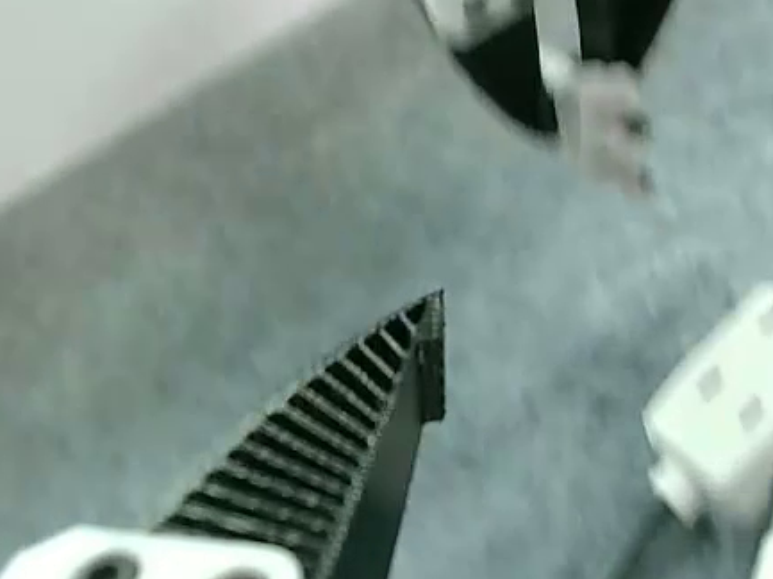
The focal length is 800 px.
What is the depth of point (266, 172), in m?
0.363
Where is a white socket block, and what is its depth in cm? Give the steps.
Position in the image: (714, 426)
Edge pixels: (695, 520), (736, 308)
Size in pixels = sqrt((736 - 695)^2 + (520 - 308)^2) = 216 px
True size ≈ 5.1 cm
Depth = focal length * true size / size in pixels = 800 * 5.1 / 216 = 18.9 cm
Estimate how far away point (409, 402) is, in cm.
11.1
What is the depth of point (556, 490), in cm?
20.7
